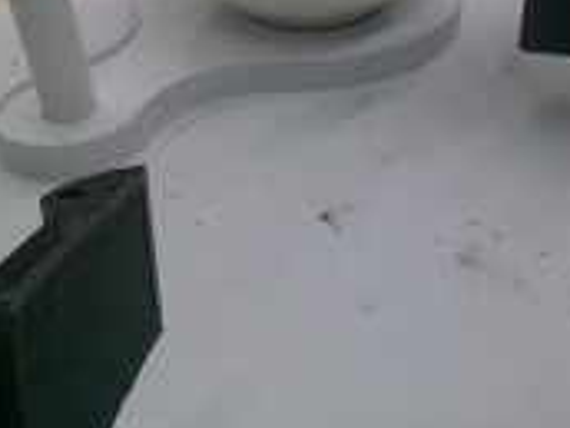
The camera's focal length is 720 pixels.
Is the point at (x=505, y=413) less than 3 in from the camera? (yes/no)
No.
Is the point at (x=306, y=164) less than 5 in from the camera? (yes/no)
No.
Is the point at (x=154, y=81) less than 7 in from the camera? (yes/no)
No.
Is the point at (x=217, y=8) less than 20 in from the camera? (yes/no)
Yes.
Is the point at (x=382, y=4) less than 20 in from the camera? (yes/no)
Yes.
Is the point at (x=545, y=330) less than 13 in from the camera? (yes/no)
Yes.
